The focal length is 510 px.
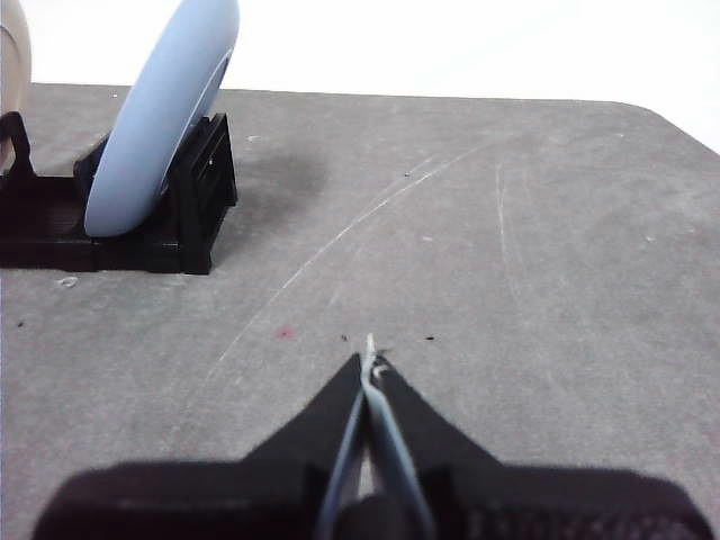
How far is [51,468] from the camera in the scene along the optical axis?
229mm

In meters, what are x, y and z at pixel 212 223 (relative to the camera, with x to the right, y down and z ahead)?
(-0.118, -0.034, 0.382)

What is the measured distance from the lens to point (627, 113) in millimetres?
711

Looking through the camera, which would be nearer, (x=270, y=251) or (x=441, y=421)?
(x=441, y=421)

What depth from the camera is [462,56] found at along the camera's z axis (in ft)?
2.324

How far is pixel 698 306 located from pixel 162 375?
34.5cm

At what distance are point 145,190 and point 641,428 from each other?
0.995 feet

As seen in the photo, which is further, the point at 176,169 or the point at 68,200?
the point at 68,200

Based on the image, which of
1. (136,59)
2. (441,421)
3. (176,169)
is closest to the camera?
(441,421)

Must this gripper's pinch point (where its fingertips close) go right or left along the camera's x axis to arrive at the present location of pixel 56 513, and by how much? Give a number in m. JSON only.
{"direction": "left", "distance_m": 0.032}

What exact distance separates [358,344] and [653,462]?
0.533 feet

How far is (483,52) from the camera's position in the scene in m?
0.703

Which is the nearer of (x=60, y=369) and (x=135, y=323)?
(x=60, y=369)

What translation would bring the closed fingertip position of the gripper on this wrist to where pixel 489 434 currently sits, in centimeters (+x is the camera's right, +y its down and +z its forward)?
(6.1, 5.8, 12.1)

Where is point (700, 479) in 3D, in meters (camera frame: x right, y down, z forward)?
(0.156, 0.099, 0.238)

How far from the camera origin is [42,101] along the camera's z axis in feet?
2.138

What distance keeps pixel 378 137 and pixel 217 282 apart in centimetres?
31.6

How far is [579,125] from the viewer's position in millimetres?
658

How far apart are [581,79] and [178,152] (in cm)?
61.1

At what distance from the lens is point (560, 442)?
0.829 feet

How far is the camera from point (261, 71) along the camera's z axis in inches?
28.40

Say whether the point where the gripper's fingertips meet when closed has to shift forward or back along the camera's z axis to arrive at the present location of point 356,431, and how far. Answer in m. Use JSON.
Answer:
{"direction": "back", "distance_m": 0.028}

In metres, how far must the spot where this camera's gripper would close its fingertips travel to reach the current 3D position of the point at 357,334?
0.180

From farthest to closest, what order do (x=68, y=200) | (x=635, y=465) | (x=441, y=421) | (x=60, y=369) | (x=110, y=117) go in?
1. (x=110, y=117)
2. (x=68, y=200)
3. (x=60, y=369)
4. (x=635, y=465)
5. (x=441, y=421)

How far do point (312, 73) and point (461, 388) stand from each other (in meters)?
0.576

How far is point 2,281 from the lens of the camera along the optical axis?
0.342 m

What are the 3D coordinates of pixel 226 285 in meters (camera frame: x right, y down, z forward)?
(-0.098, 0.012, 0.350)
